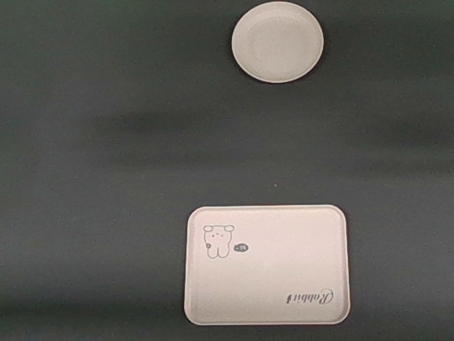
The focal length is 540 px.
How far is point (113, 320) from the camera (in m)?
0.996
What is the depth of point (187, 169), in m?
1.094
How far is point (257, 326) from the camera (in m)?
0.982
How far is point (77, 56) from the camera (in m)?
1.194
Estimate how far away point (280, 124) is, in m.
1.120
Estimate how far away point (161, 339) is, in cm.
98.5
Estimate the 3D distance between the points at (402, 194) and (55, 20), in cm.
85.4
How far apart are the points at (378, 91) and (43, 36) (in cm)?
75.3
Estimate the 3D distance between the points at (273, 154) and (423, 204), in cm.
30.9
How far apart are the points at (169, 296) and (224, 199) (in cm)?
20.9
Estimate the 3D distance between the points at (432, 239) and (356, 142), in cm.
23.7
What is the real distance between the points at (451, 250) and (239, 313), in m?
0.411
